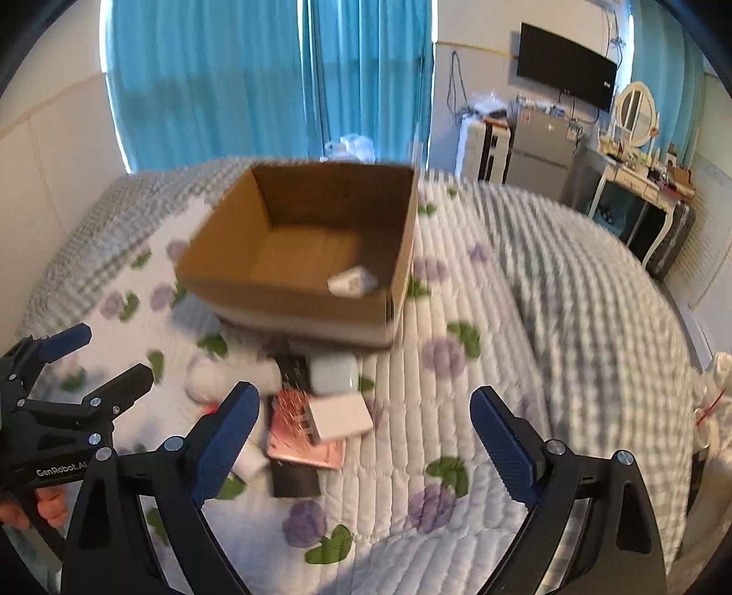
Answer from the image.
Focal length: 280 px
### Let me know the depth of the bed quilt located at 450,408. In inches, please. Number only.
8.9

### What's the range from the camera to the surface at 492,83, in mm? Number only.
1268

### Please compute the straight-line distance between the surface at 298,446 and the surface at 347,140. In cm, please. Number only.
201.2

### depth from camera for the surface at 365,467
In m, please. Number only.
0.218

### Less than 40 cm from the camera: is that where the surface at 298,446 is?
Yes.

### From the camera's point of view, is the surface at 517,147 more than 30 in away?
Yes.

